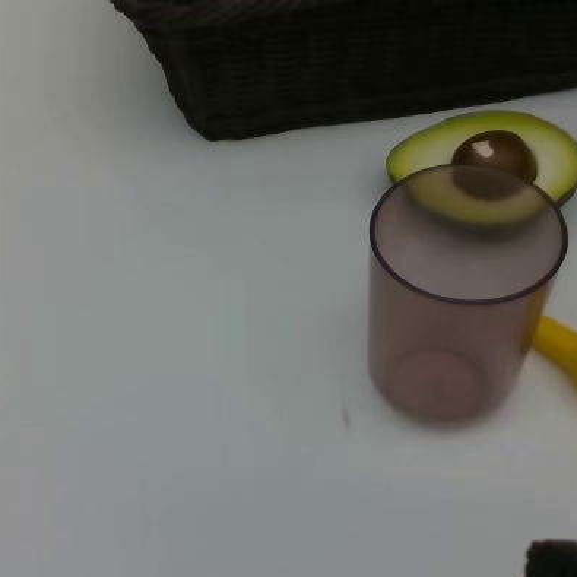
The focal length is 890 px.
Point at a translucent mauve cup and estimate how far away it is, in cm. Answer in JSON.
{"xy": [465, 266], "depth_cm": 34.4}
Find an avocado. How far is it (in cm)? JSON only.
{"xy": [520, 145], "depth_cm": 41.3}
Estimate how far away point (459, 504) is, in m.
0.35
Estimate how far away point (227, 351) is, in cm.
40.1
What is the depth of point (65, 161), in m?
0.48
